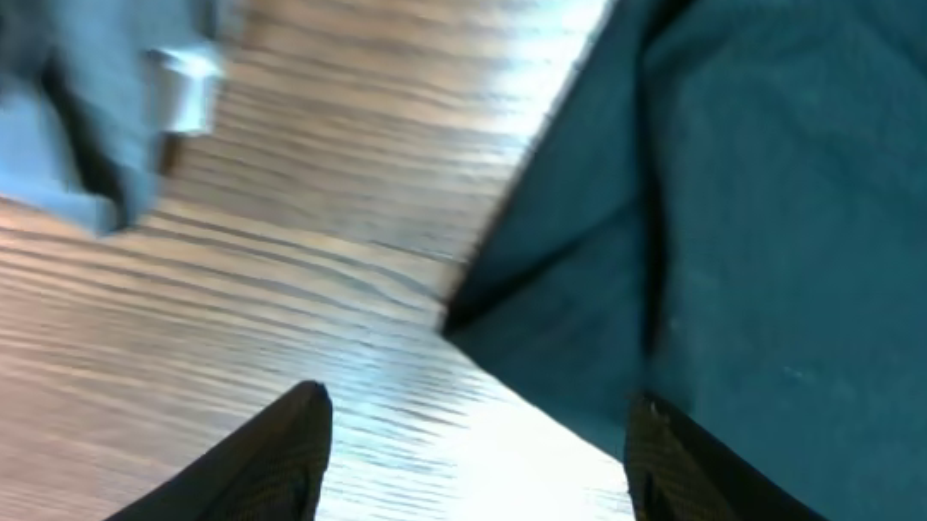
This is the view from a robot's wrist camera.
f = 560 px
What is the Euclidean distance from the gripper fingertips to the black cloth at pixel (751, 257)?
Close to 12.0 centimetres.
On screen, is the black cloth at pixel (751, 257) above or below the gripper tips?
In the camera image, the black cloth at pixel (751, 257) is above the gripper tips.
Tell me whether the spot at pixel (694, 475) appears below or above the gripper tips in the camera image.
The spot at pixel (694, 475) appears below the gripper tips in the camera image.
